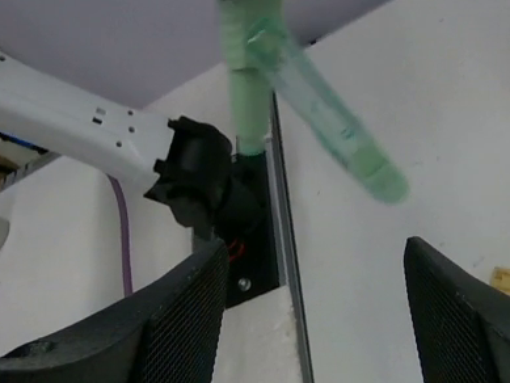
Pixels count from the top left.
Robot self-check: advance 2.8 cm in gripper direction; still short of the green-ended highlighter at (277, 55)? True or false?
false
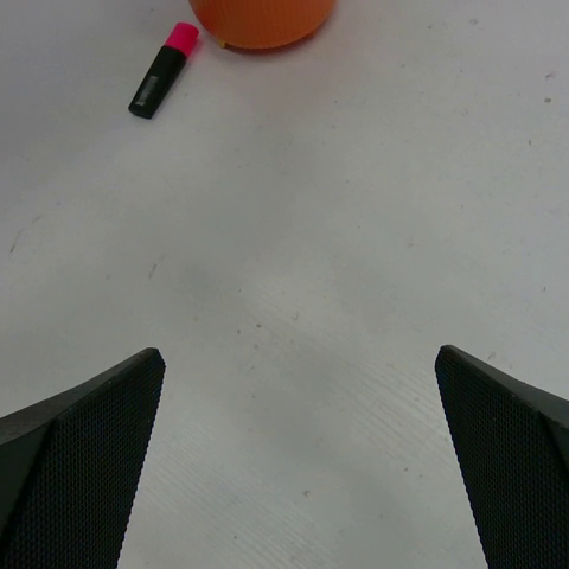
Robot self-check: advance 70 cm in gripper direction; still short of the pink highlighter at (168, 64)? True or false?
false
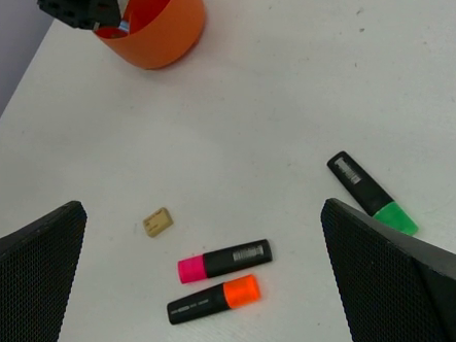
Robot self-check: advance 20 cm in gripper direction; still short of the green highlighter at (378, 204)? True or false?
false
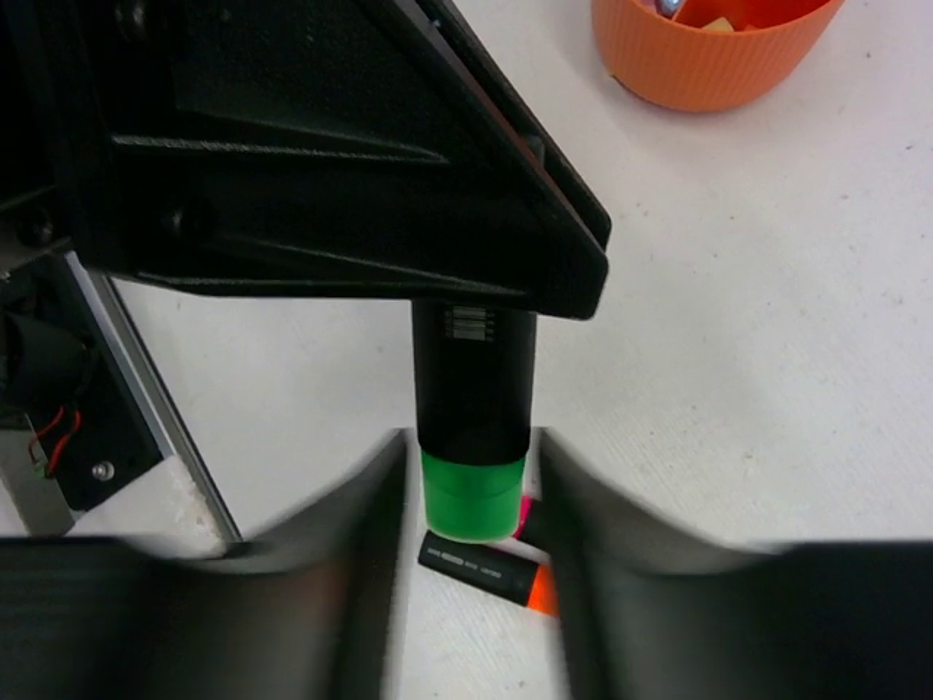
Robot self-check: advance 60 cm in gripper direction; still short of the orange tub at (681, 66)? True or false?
false
